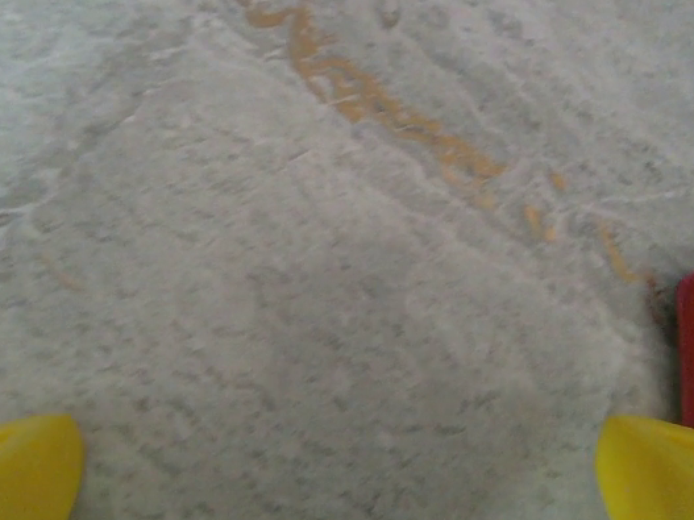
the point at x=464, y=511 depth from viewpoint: 9.8 cm
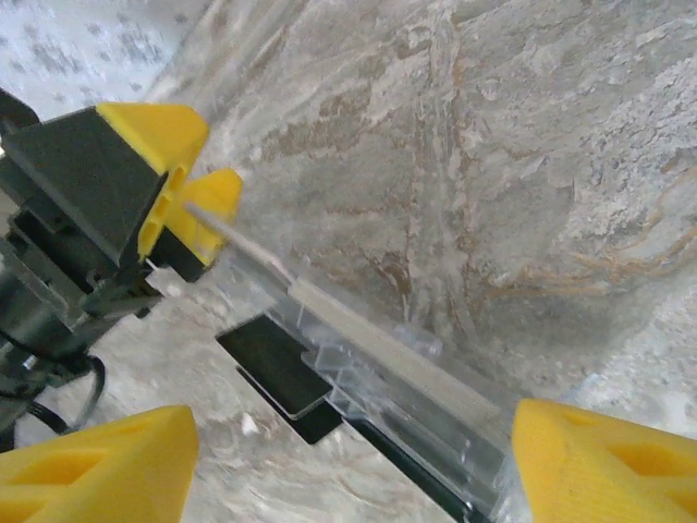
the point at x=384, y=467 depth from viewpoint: 27.0 cm
